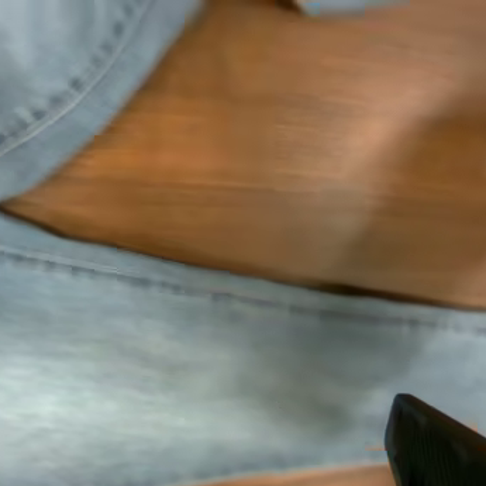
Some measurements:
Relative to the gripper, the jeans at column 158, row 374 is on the left.
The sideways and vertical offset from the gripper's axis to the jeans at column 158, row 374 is 0.02 meters to the left and 0.15 meters down.
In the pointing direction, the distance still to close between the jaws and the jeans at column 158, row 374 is 0.18 meters.
